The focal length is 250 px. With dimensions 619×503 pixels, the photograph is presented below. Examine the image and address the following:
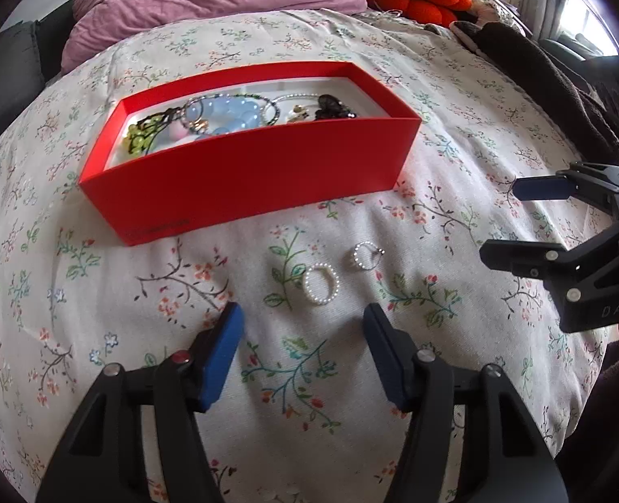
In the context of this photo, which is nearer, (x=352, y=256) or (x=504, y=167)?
(x=352, y=256)

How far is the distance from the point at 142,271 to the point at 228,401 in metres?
0.08

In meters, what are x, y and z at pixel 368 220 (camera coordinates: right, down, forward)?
(0.035, -0.018, 0.144)

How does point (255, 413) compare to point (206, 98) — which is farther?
point (206, 98)

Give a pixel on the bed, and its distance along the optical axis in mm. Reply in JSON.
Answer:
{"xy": [453, 113], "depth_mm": 233}

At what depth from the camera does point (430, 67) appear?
0.990 feet

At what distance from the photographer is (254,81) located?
146 millimetres

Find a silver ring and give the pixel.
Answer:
(362, 256)

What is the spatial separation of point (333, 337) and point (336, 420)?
0.134ft

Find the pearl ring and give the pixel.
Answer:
(321, 284)

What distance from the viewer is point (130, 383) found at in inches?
2.38

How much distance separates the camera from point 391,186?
0.510ft

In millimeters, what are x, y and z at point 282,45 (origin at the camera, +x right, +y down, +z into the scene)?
(-35, -286, 257)

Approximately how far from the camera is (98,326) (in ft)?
0.31

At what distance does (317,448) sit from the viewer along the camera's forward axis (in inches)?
3.34

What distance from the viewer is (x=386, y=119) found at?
0.11 meters

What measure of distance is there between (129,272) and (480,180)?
0.898 ft

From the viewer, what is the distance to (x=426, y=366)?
0.07 m

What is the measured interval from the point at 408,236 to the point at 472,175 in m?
0.11

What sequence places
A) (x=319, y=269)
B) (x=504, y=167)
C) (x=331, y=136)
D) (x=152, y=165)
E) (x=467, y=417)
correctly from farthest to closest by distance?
(x=504, y=167) > (x=319, y=269) > (x=331, y=136) > (x=152, y=165) > (x=467, y=417)
